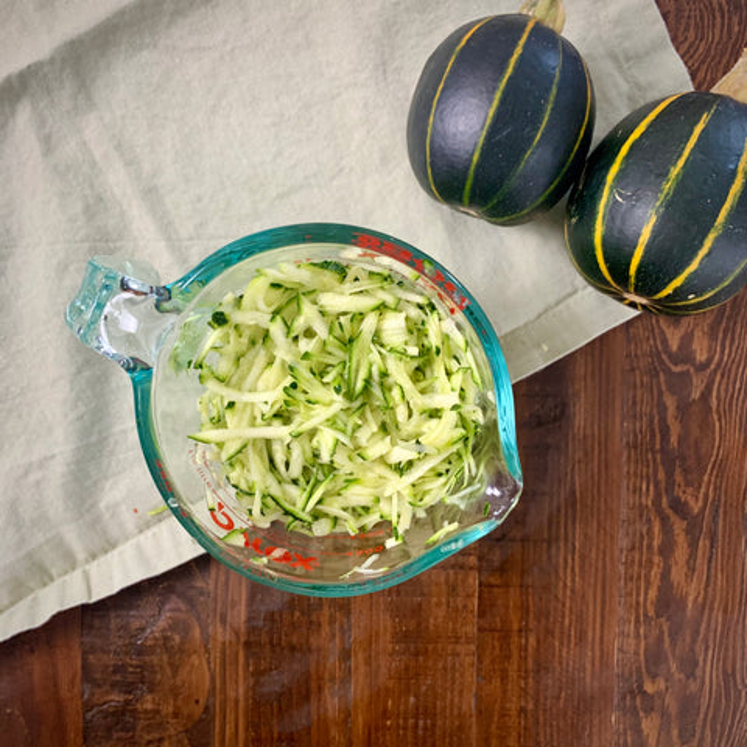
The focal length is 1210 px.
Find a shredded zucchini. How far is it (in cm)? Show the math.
Location: (340, 399)
Edges: (212, 330), (480, 476)
Span in pixels = √((480 − 212)² + (476 − 330)²) = 305 px
Physical span ≈ 12.6 cm
Distance = focal length × physical span / span in pixels = 1210 × 12.6 / 305 = 50.0 cm
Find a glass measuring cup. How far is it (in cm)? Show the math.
Location: (176, 389)
Edges: (83, 280), (481, 536)
Span in pixels = √((481 − 83)² + (536 − 280)²) = 473 px
Physical span ≈ 20.0 cm
Distance = focal length × physical span / span in pixels = 1210 × 20.0 / 473 = 51.2 cm
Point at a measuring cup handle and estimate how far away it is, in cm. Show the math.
Location: (122, 312)
Edges: (100, 257), (143, 368)
Span in pixels = √((143 − 100)² + (368 − 257)²) = 119 px
Physical span ≈ 4.7 cm
Distance = focal length × physical span / span in pixels = 1210 × 4.7 / 119 = 47.8 cm
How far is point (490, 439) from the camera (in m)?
0.51
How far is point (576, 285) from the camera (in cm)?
55.9
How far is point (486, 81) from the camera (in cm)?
50.4
